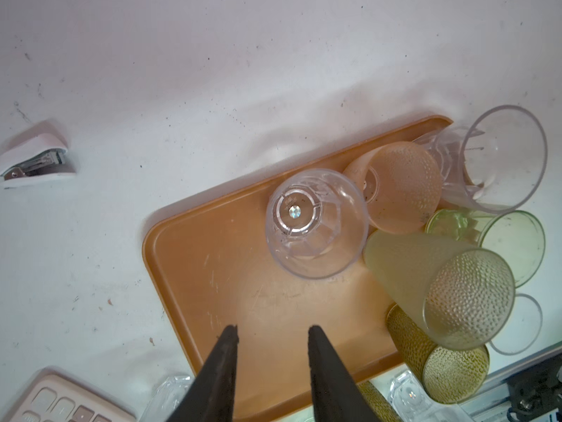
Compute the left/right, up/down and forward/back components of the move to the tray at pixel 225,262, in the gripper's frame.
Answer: 5.1 centimeters to the left, 8.8 centimeters down, 15.6 centimeters forward
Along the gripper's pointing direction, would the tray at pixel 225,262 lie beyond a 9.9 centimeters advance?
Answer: yep
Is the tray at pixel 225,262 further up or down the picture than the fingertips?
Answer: up
